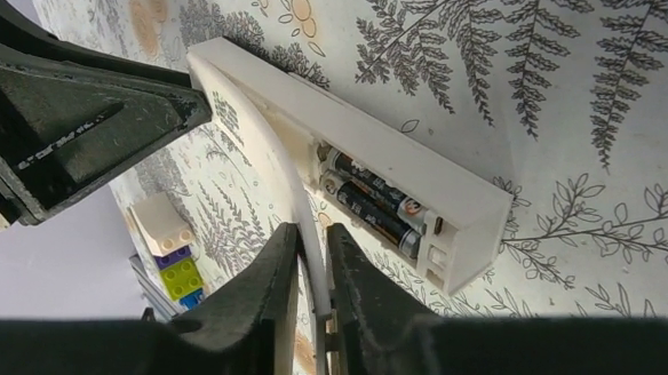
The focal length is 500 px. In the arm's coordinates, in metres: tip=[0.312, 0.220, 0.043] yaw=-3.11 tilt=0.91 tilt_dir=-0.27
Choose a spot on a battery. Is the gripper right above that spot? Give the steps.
Battery: at (342, 189)
Where the gripper would land: (356, 208)
Error right in the image ~ -0.007 m
Error up in the image ~ 0.003 m
Image right, in the arm's axes = (cos(yaw), sin(yaw)) = (cos(-3.11), sin(-3.11)) = (-1.000, -0.032)
Image up, in the arm's axes = (-sin(yaw), cos(yaw)) = (0.032, -1.000)
Move = error right * image right + error up * image up = -0.007 * (-1.000, -0.032) + 0.003 * (0.032, -1.000) = (0.007, -0.003) m
New position = tip + move = (0.312, 0.220) + (0.007, -0.003) = (0.319, 0.217) m
Distance to move = sqrt(0.007**2 + (-0.003)**2) = 0.008 m
Lined up (within 0.02 m)? 0.008 < 0.02, so yes
